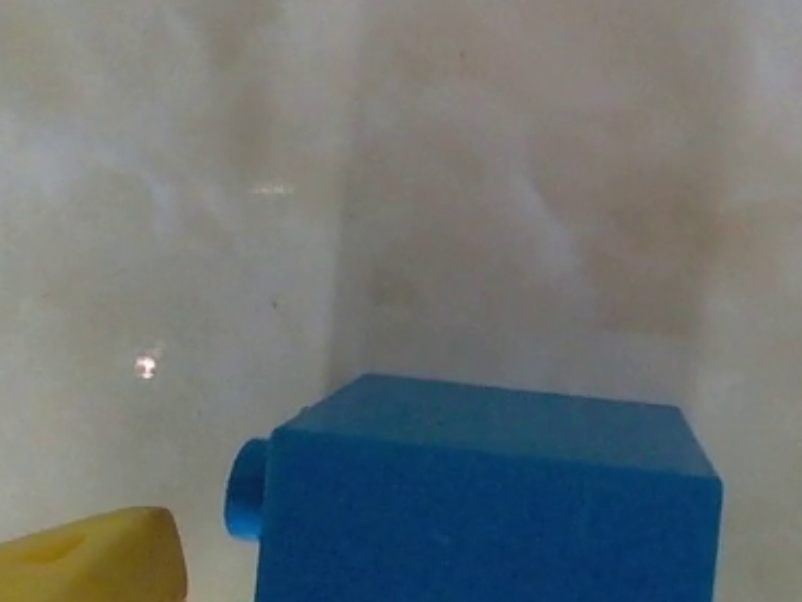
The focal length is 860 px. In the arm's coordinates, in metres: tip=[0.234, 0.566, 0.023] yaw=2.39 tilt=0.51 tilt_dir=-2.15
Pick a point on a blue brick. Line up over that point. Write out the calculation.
Blue brick: at (477, 570)
Going straight down, the gripper lands at: (525, 551)
Gap right in the picture ~ -0.002 m
Gap up in the picture ~ 0.005 m, after correcting for the viewing angle (in raw pixels, the point is below the landing spot)
Picture right, in the arm's axes = (cos(yaw), sin(yaw)) = (cos(2.39), sin(2.39)) = (-0.731, 0.683)
Picture up, in the arm's axes = (-sin(yaw), cos(yaw)) = (-0.683, -0.731)
Move = gap right * picture right + gap up * picture up = -0.002 * (-0.731, 0.683) + 0.005 * (-0.683, -0.731) = (-0.002, -0.005) m
Target = tip + move = (0.234, 0.566) + (-0.002, -0.005) = (0.232, 0.561) m
Length of the move = sqrt((-0.002)**2 + (-0.005)**2) = 0.005 m
Lined up to begin with (within 0.02 m)? 0.005 < 0.02, so yes
